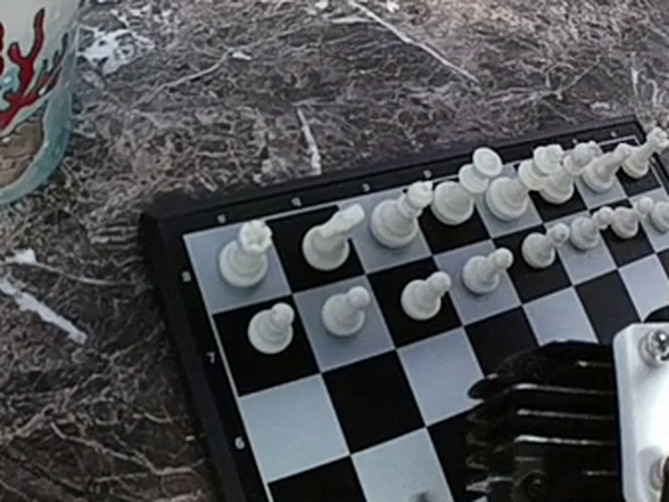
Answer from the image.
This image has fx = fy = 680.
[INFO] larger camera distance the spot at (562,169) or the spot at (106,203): the spot at (562,169)
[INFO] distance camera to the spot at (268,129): 30.3 cm
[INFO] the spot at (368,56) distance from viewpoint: 34.1 cm
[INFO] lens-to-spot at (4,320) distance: 23.2 cm
